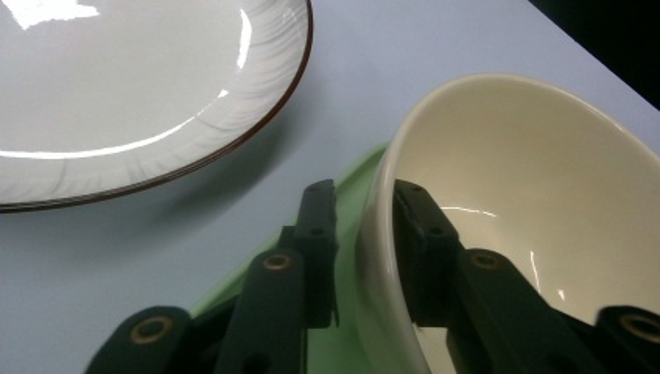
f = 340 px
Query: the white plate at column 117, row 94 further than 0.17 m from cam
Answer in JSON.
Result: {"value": false}
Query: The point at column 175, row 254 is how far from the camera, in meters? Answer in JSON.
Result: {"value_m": 0.116}
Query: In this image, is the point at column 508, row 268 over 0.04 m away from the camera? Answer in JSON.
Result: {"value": true}
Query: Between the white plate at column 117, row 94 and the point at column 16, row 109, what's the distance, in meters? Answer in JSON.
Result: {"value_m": 0.031}
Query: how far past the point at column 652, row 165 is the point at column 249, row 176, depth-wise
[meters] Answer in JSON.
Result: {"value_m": 0.039}
